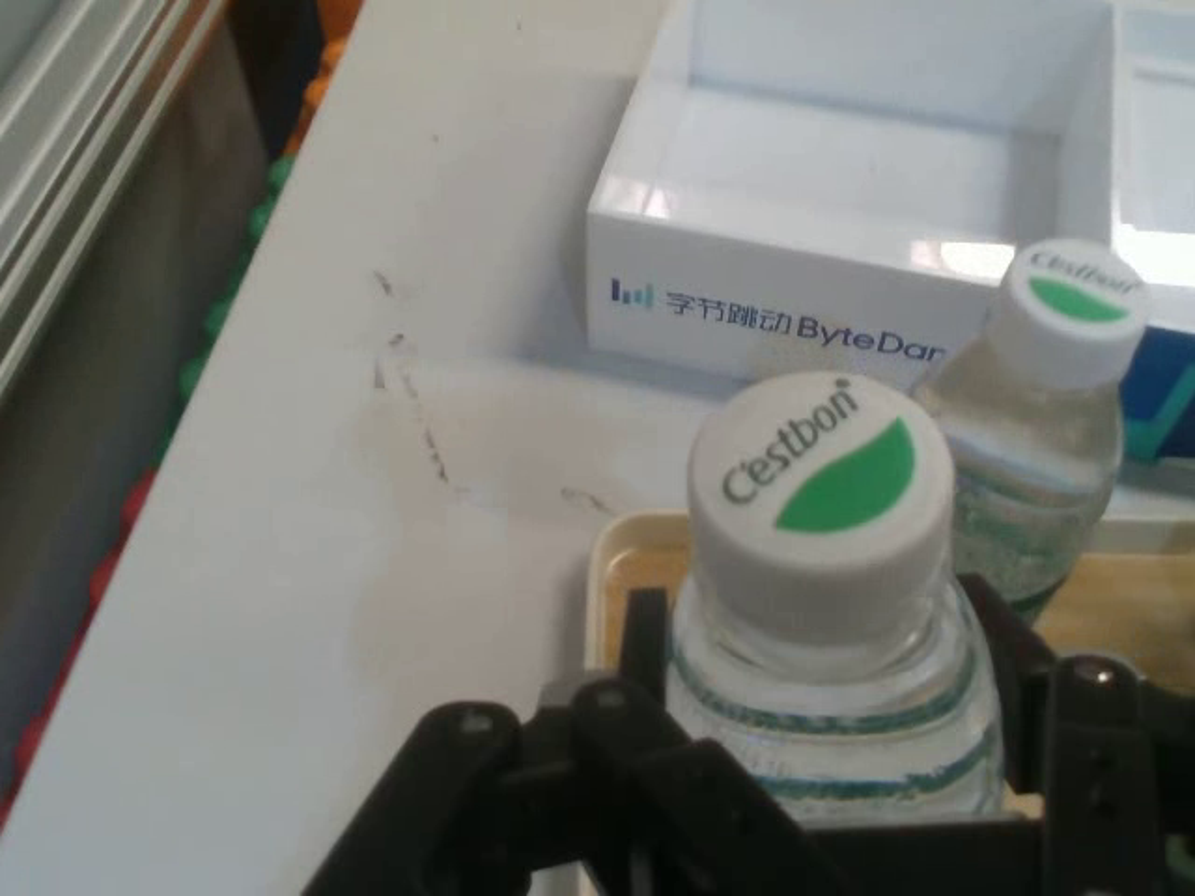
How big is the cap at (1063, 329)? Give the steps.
Actual size: about 3.5 cm
Endpoints: (1041, 385), (1097, 245)
Size in the image = sqrt((1097 - 1041)^2 + (385 - 245)^2) = 151 px
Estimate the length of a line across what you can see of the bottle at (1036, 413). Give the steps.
Actual size: about 4.8 cm
Endpoints: (954, 358), (1118, 469)
Size in the image = sqrt((1118 - 954)^2 + (469 - 358)^2) = 198 px
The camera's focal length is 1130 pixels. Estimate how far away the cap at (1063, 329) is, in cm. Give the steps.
Distance from the camera = focal length * actual size / size in the image = 1130 * 3.5 / 151 = 26.2 cm
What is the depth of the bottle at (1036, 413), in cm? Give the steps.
Distance from the camera = focal length * actual size / size in the image = 1130 * 4.8 / 198 = 27.4 cm
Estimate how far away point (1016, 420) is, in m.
0.26
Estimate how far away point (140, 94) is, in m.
0.69
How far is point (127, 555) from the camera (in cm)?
42.3
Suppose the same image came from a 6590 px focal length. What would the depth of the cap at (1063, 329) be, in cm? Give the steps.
Distance from the camera = focal length * actual size / size in the image = 6590 * 3.5 / 151 = 152.7 cm
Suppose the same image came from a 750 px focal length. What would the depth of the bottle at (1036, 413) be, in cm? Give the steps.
Distance from the camera = focal length * actual size / size in the image = 750 * 4.8 / 198 = 18.2 cm
